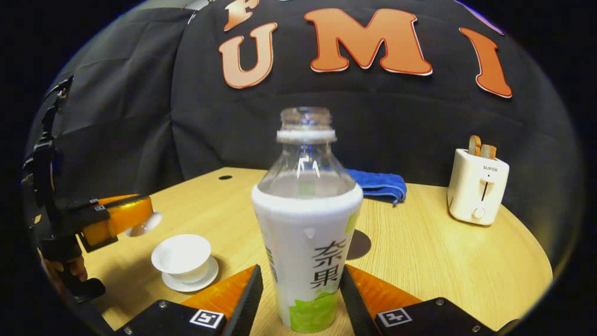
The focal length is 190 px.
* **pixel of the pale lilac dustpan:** Not found.
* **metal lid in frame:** No.
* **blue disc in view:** No.
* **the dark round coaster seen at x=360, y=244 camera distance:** 25.8cm.
